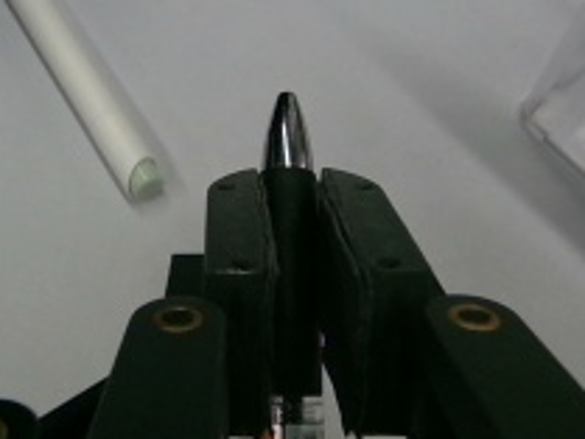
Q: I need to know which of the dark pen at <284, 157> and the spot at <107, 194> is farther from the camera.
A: spot at <107, 194>
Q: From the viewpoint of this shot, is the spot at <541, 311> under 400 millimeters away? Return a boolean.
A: True
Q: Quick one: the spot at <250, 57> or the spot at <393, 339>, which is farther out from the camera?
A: spot at <250, 57>
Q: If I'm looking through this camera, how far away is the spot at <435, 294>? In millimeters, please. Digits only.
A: 76
